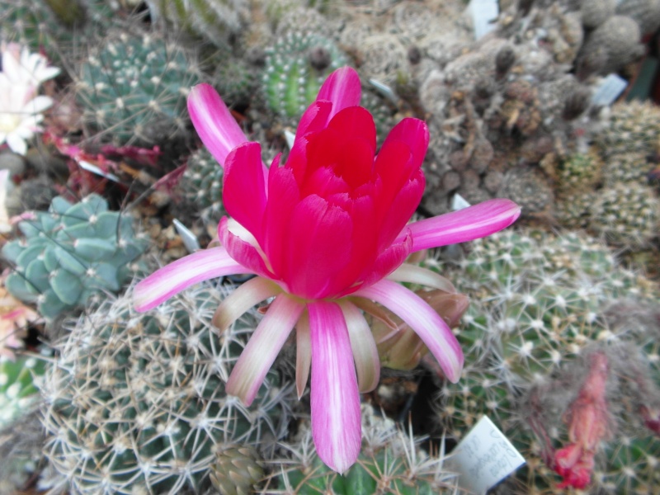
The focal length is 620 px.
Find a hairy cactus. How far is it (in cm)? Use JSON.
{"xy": [136, 88], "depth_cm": 21.8}
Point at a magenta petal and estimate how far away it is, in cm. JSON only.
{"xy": [334, 388], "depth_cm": 11.4}
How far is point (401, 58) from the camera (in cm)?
27.5
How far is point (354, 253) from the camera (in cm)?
11.4
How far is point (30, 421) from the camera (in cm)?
17.3
